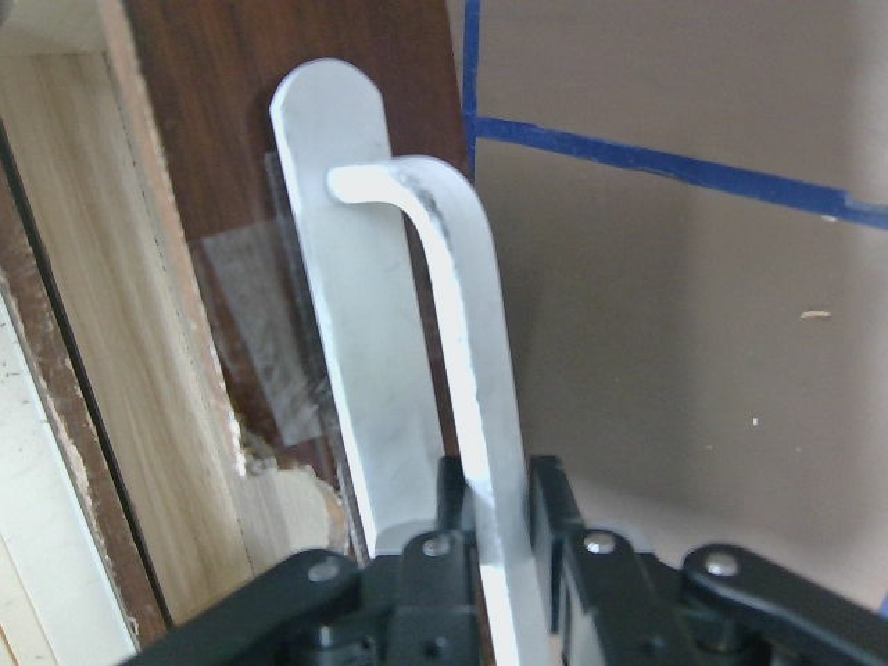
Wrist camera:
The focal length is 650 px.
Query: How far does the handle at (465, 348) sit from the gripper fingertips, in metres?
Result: Distance is 0.050 m.
